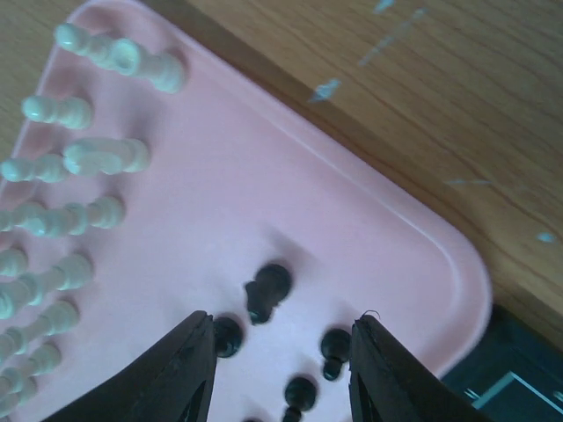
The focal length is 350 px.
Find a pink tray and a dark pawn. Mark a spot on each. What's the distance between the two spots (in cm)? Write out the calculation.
Pink tray: at (244, 188), depth ~ 15.6 cm
Dark pawn: at (300, 395), depth ~ 15.8 cm
Offset in the image plane ~ 9.9 cm
Depth offset = 15.8 - 15.6 = 0.2 cm
Distance = sqrt(offset in the image plane**2 + depth offset**2) = sqrt(9.9**2 + 0.2**2) = 9.9 cm
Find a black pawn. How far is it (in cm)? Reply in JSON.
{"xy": [335, 343], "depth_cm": 15.0}
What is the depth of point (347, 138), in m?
0.142
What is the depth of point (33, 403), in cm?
22.3
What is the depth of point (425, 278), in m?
0.139
